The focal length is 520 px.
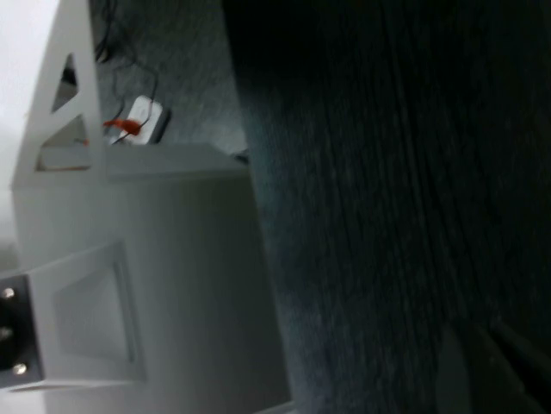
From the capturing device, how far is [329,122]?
1.332 feet

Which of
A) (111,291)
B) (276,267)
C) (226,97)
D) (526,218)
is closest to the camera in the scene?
(526,218)

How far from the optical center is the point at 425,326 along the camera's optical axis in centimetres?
37.8

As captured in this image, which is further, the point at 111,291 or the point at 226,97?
the point at 226,97

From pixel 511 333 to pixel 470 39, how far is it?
0.319m

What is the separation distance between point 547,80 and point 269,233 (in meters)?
0.224

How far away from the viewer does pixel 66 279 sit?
456 millimetres

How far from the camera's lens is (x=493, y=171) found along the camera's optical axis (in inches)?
14.30

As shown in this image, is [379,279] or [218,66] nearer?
[379,279]

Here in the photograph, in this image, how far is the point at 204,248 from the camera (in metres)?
0.786

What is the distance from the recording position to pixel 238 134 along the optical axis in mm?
1179

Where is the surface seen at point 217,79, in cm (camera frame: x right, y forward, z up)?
(-11.9, 120.4, 30.9)

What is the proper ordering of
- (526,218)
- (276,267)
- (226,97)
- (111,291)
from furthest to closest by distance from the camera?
(226,97)
(111,291)
(276,267)
(526,218)

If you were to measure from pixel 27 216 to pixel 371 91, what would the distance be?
349 mm

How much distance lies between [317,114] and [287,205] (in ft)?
0.248

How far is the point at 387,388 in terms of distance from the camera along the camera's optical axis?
1.266ft

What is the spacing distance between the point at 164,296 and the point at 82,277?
0.602 ft

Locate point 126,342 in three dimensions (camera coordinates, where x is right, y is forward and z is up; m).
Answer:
(-0.157, 0.579, -0.143)

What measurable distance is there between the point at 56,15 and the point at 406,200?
316 millimetres

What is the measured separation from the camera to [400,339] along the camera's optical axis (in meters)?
0.384

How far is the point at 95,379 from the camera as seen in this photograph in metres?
0.458

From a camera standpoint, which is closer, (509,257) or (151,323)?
(509,257)

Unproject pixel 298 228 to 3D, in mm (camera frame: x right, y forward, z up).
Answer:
(23, 412, -12)
